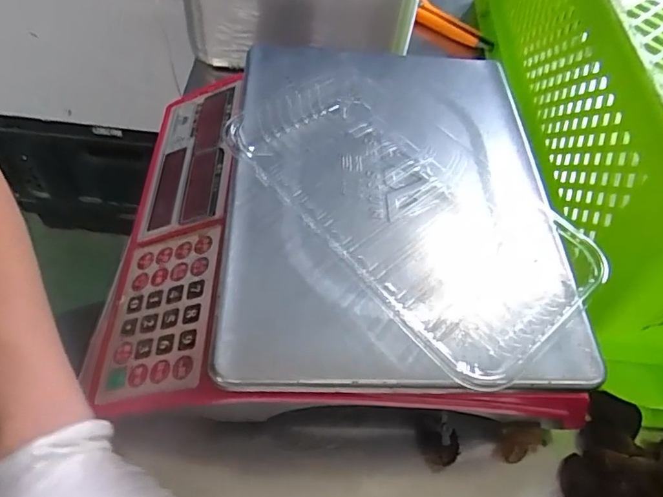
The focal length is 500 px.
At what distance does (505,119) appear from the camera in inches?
14.71

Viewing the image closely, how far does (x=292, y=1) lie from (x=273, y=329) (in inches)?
13.36

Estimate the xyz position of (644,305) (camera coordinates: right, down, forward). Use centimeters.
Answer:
(20.1, 3.7, 32.1)

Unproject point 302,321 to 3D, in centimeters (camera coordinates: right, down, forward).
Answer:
(-1.7, 4.1, 28.4)

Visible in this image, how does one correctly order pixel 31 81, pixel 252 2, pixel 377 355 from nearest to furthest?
pixel 377 355 → pixel 252 2 → pixel 31 81

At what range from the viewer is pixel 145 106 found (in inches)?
38.05

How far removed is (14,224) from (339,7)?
0.342m

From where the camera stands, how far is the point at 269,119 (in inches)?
13.90

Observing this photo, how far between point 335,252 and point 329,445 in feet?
0.551

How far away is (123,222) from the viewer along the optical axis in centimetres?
134.3

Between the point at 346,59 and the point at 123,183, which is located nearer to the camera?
the point at 346,59

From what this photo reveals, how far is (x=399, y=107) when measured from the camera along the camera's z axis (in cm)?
37.5

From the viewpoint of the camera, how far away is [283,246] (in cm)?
30.5

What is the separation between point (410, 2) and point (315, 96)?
0.160 m

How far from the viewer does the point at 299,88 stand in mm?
365

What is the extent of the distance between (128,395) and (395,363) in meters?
0.164

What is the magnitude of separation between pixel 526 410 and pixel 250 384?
16.5cm

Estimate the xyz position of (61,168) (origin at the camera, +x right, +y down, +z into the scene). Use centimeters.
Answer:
(-63.0, -18.8, 116.7)

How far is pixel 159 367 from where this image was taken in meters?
0.308

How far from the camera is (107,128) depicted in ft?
3.393

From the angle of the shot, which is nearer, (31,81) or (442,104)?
(442,104)

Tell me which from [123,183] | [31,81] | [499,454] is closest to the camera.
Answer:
[499,454]

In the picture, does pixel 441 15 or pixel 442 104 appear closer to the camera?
pixel 442 104
